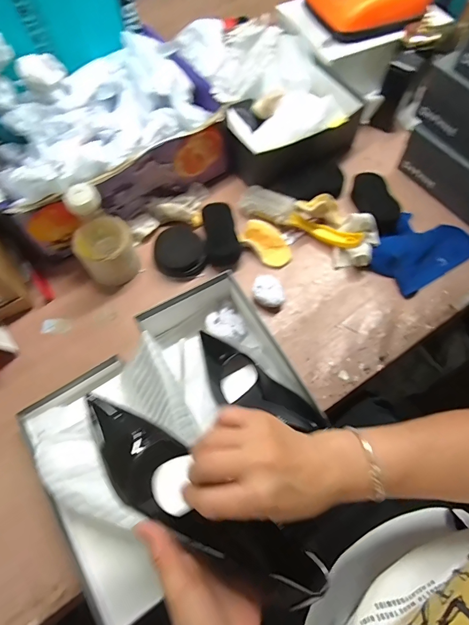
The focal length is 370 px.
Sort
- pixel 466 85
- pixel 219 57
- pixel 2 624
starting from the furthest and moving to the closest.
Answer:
pixel 219 57
pixel 466 85
pixel 2 624

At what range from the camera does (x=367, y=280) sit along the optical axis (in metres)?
0.63

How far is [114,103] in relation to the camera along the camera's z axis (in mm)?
633

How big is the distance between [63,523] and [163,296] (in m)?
0.35

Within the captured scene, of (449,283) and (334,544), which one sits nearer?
(334,544)

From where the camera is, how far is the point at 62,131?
591 mm

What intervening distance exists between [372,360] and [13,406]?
55.2 cm

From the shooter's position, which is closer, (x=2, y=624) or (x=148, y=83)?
(x=2, y=624)

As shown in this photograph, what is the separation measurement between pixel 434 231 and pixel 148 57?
0.58 meters

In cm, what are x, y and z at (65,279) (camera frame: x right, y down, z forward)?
(-29.6, -5.8, 64.5)

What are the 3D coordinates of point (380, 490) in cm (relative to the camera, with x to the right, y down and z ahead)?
(11.4, 13.9, 28.7)

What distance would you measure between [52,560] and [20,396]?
0.760 feet

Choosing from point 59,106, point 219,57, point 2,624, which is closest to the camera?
point 2,624

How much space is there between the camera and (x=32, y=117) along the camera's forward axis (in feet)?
2.04

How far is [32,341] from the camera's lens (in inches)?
23.59

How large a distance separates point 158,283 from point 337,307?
30.6 cm

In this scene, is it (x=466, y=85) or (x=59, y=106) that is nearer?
(x=466, y=85)

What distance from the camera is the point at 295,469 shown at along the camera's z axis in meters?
0.27

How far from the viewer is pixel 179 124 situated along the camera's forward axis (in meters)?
0.64

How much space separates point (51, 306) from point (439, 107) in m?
0.73

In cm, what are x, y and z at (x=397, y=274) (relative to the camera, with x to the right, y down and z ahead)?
(27.0, -6.3, 60.9)

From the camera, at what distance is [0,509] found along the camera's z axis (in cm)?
50.8

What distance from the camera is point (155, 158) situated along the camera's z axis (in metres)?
0.59
